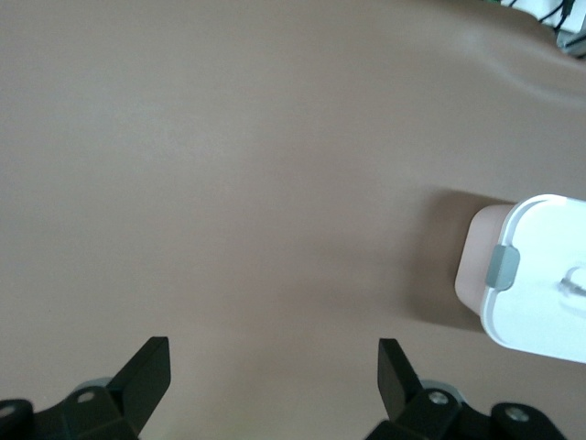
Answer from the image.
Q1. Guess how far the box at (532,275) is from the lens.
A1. 0.523m

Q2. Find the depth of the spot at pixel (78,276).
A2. 0.622m

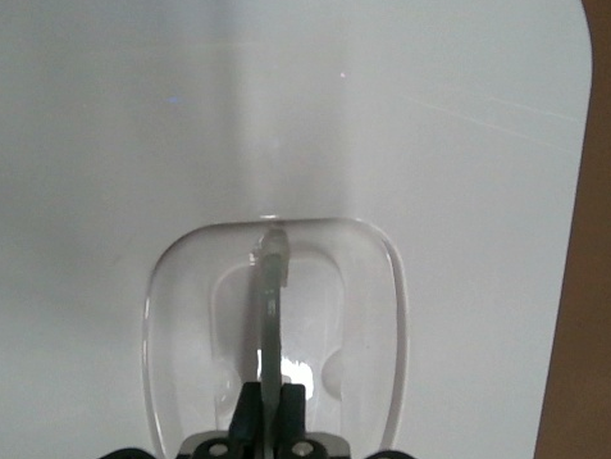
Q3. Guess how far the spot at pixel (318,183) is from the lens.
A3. 0.175m

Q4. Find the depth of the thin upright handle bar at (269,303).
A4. 0.168m

